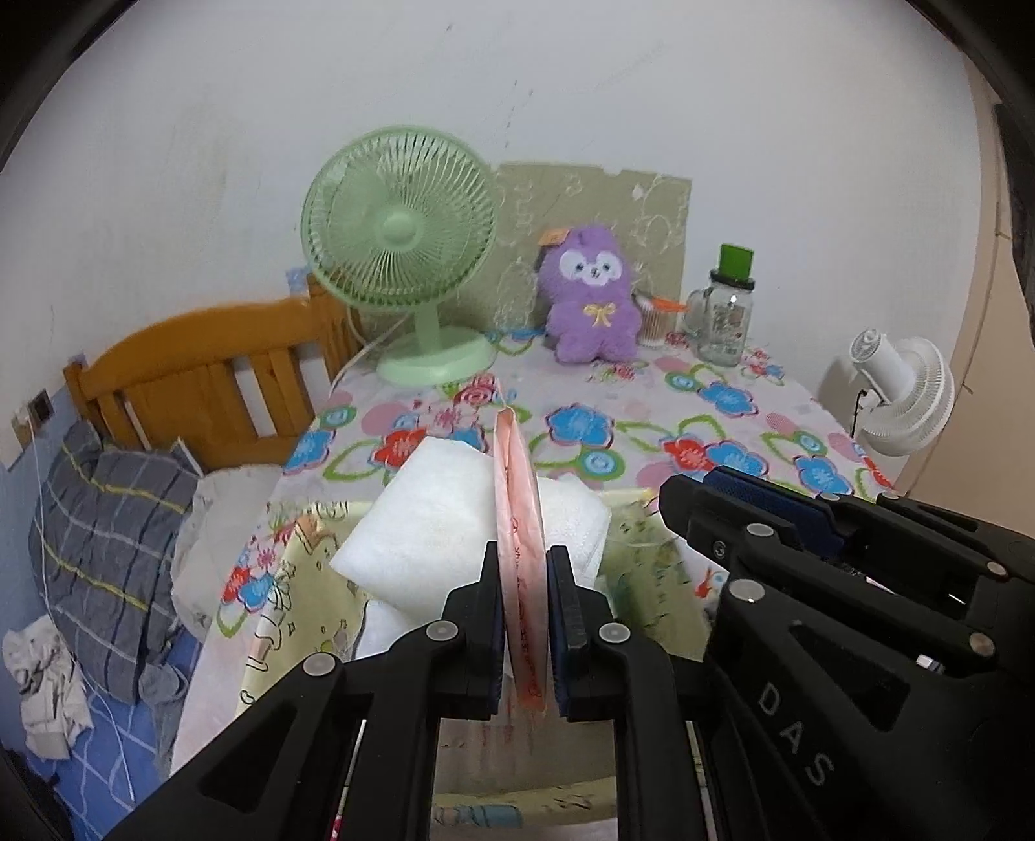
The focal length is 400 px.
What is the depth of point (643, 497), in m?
0.204
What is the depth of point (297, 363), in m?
0.643
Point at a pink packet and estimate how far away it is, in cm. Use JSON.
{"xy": [517, 517], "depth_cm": 10.4}
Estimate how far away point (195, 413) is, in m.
0.651
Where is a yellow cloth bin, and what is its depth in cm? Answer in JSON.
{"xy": [654, 557], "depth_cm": 18.7}
